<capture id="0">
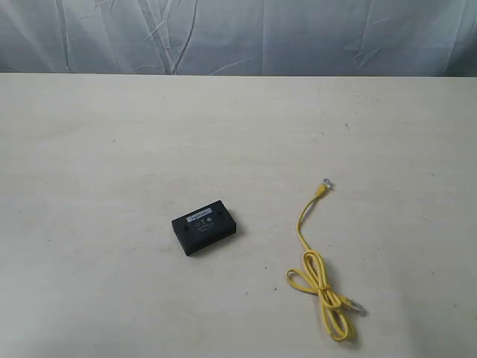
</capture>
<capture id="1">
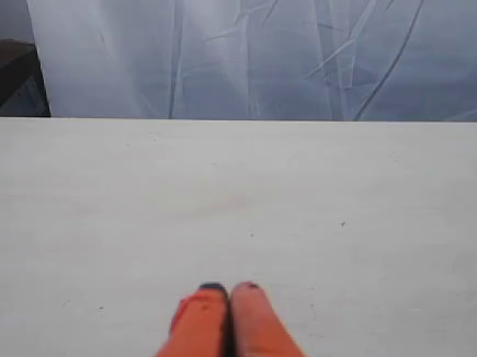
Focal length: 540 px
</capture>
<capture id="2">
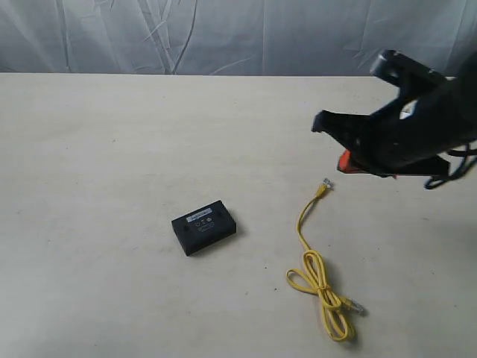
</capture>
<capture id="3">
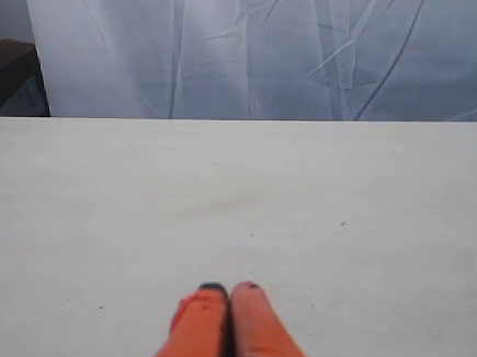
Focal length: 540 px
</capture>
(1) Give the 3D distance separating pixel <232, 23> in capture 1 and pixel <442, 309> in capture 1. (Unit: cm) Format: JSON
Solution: {"answer_cm": 51.2}
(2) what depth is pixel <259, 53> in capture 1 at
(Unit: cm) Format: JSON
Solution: {"answer_cm": 78.7}
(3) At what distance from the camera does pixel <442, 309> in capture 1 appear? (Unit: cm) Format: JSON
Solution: {"answer_cm": 39.3}
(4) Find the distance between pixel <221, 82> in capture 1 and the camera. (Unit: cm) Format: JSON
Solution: {"answer_cm": 80.7}
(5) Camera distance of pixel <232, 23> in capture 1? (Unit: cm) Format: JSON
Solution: {"answer_cm": 76.7}
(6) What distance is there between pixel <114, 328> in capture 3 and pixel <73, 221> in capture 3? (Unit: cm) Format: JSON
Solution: {"answer_cm": 14.8}
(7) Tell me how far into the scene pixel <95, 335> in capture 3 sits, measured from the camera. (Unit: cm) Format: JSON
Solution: {"answer_cm": 37.1}
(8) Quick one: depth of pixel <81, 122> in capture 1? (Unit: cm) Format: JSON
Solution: {"answer_cm": 69.4}
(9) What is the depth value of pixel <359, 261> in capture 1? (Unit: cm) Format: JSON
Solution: {"answer_cm": 44.0}
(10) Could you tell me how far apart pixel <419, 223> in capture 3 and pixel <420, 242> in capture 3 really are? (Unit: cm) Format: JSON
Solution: {"answer_cm": 3.1}
